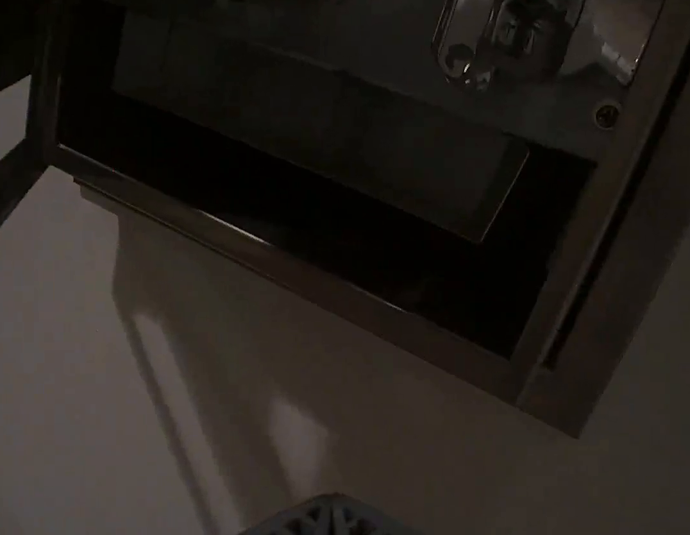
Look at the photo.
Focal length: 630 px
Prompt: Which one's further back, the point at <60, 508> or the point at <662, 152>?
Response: point at <60, 508>

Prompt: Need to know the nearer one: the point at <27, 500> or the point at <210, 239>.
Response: point at <210, 239>

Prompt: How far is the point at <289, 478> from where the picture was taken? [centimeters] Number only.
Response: 36.7

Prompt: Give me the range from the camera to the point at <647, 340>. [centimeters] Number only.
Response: 26.0

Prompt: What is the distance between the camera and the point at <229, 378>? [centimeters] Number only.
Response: 37.8

